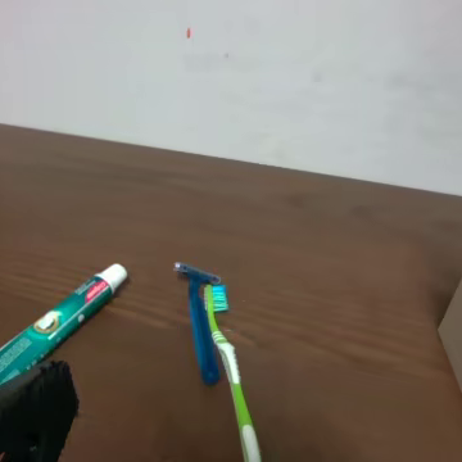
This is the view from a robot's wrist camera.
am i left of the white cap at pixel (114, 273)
no

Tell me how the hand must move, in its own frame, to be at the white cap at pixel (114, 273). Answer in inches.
left by 4.8 inches, down by 4.4 inches and forward by 8.8 inches

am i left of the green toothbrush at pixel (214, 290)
no

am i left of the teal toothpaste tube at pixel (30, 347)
no

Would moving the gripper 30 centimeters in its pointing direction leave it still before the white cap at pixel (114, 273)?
no

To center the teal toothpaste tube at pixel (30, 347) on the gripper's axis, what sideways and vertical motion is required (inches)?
left by 6.2 inches and down by 4.8 inches

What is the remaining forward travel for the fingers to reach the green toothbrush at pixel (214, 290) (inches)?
9.0 inches

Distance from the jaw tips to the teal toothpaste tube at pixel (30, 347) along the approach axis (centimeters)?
14.8 centimeters

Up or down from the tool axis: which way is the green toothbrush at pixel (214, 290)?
down

